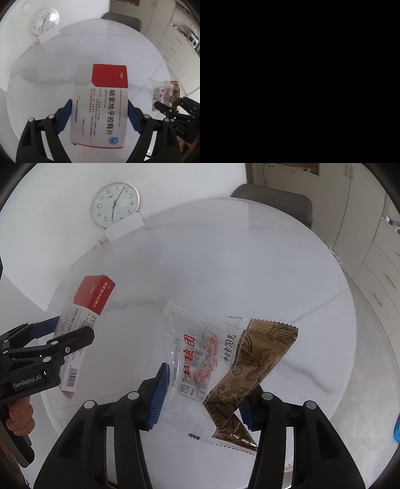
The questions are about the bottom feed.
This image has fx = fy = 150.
From the viewpoint of this photo, the spot at pixel <276, 290> is 11 in away.
Seen from the camera, the brown patterned wrapper at <258, 356> lies at a depth of 3 in.
The distance of the small white bottle at <97, 245> from the white card at <124, 227> is about 7 in.
The camera is separated from the small white bottle at <97, 245> by 22 in.
The z-distance from the camera to the white card at <124, 227> is 21 in.
The range from the camera to the spot at pixel <108, 214> is 19 in.
Between the spot at pixel <279, 220> and the spot at pixel <256, 297>, the nearer to the camera turns out to be the spot at pixel <256, 297>.
